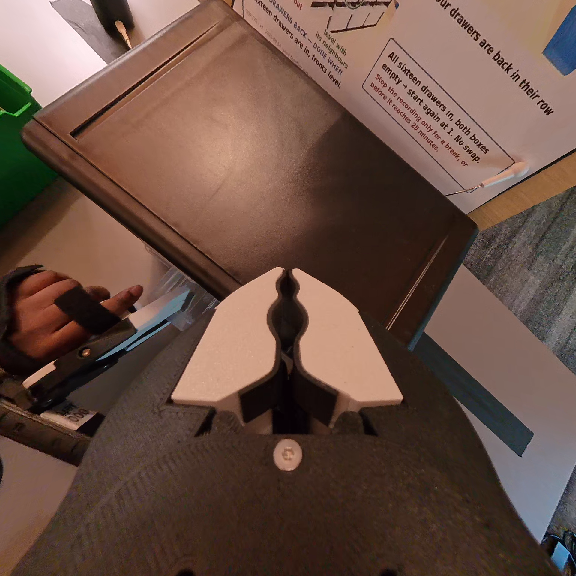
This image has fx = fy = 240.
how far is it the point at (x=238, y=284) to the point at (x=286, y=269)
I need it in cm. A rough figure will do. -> around 3 centimetres
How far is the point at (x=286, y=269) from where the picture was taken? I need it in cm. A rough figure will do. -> around 15 centimetres
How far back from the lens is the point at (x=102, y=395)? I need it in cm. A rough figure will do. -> around 30 centimetres
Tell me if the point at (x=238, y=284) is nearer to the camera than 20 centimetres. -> yes
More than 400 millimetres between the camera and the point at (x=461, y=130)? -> no
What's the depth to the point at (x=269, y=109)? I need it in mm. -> around 164 millimetres
